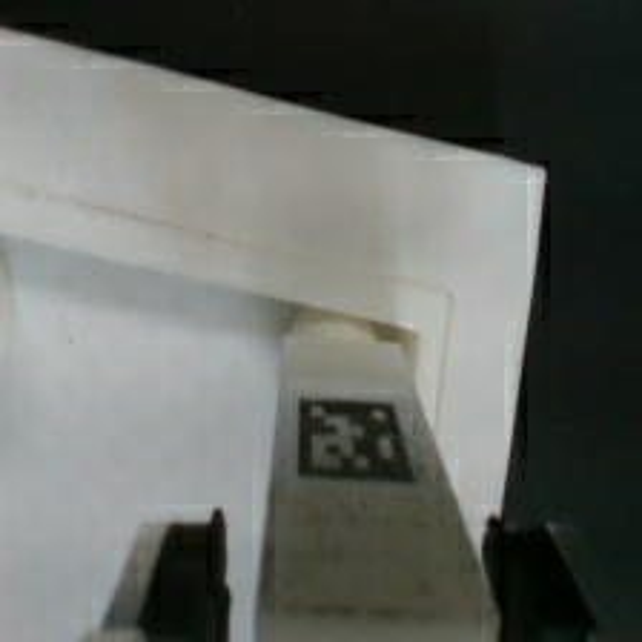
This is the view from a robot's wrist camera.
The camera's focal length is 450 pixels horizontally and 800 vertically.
depth at the small white leg at (353, 437) (cm): 7.7
larger camera distance point (333, 319) or point (38, 411): point (38, 411)
point (374, 121) z distance from camera (cm): 13.5
range to point (176, 319) (cm): 14.0
measured depth of point (577, 262) (cm): 14.4
sensor-to-point (577, 316) distance (cm): 14.7
depth reading for point (67, 428) (cm): 14.4
